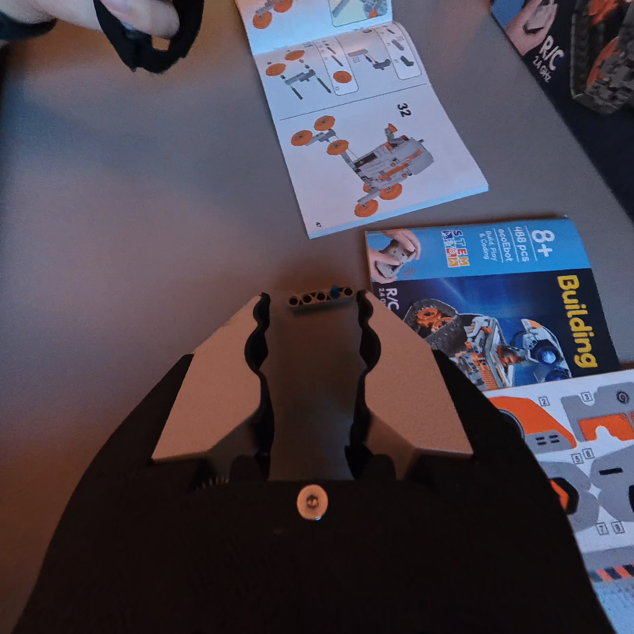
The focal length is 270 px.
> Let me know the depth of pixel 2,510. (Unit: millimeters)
Around 135mm
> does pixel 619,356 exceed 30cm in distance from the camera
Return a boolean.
False
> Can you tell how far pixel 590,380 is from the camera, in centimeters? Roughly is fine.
Around 14cm
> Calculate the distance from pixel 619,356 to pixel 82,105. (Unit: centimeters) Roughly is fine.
Around 41cm
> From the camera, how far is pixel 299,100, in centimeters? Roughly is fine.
Around 20cm
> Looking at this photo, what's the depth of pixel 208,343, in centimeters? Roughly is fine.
Around 10cm
